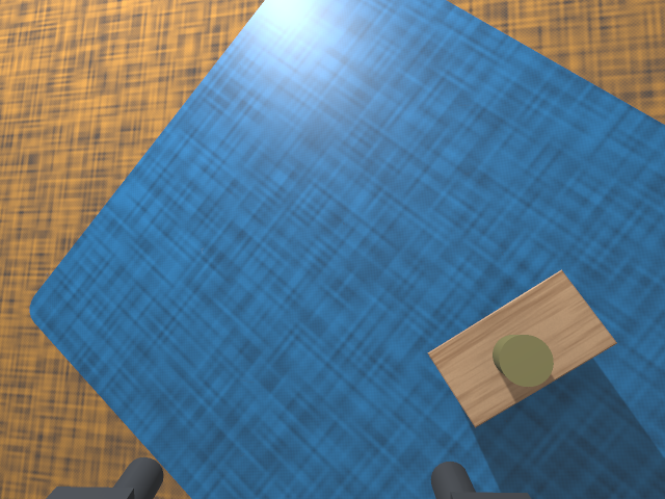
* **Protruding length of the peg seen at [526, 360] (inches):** 1.5
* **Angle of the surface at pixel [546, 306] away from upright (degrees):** 90
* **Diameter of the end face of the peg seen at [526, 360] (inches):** 0.7
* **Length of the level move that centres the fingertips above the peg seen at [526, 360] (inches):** 3.4
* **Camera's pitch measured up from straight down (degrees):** 17
